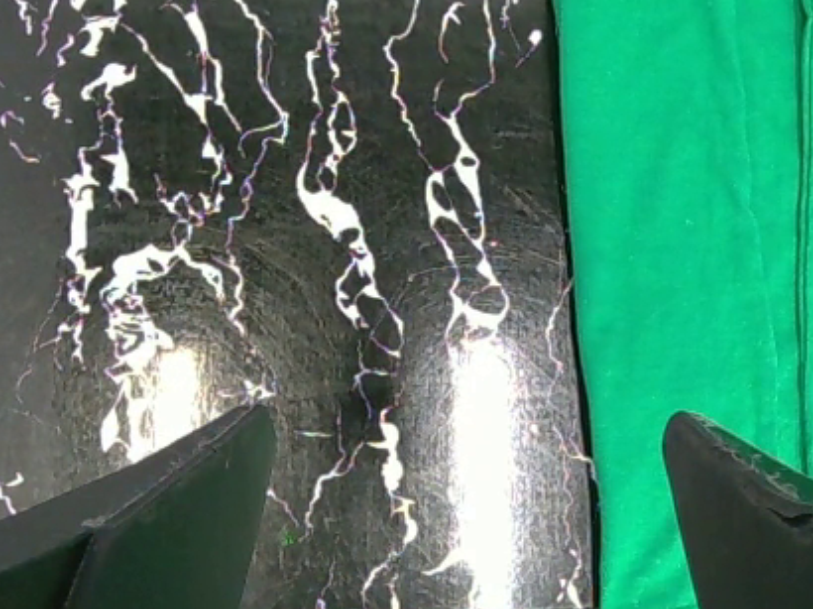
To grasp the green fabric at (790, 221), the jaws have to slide right.
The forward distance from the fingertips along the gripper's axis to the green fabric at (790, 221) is 20 centimeters.
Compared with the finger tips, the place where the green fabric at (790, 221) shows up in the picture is higher.
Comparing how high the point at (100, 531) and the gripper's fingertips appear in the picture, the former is lower.
